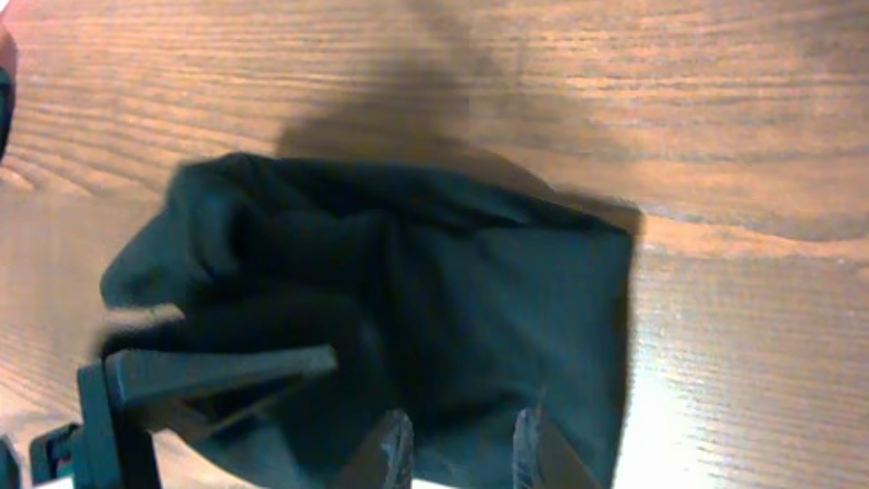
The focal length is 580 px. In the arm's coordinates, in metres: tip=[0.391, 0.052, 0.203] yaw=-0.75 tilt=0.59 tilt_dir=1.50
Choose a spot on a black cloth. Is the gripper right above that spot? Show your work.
Black cloth: pixel (404, 263)
Where the gripper would land: (626, 318)
Gap right in the picture ≈ -0.120 m
Gap up in the picture ≈ 0.026 m
Picture right, in the arm's axes = (cos(yaw), sin(yaw)) = (cos(-0.75), sin(-0.75)) = (0.732, -0.682)
Picture up, in the arm's axes = (-sin(yaw), cos(yaw)) = (0.682, 0.732)
Move = gap right × picture right + gap up × picture up = -0.120 × (0.732, -0.682) + 0.026 × (0.682, 0.732) = (-0.070, 0.101) m
New position = tip + move = (0.391, 0.052) + (-0.070, 0.101) = (0.321, 0.153) m
Distance to move = √((-0.070)² + 0.101²) = 0.123 m
Lined up (within 0.02 m)? 0.123 ≥ 0.02, so no
